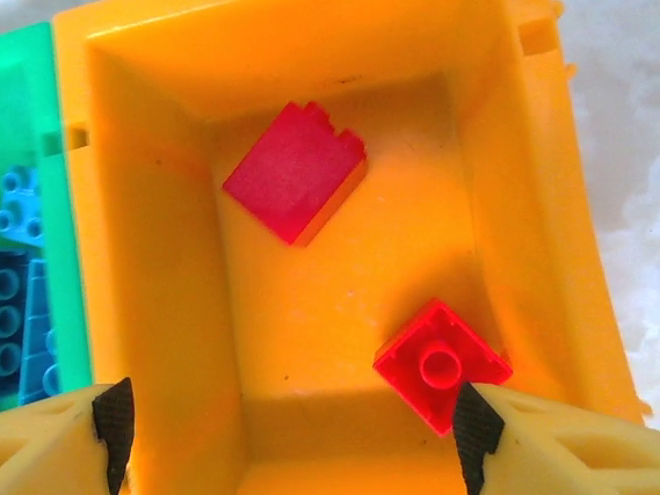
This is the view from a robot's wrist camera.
How big is the gap between the gripper tips and the light blue lego at [40, 383] (inches)?
=> 5.5 inches
Looking at this photo, what's the depth of the red lego at [434, 354] (inches)?
=> 5.9 inches
Is the red lego at [434, 354] located on the left relative to the gripper in this image? Return a boolean.
=> false
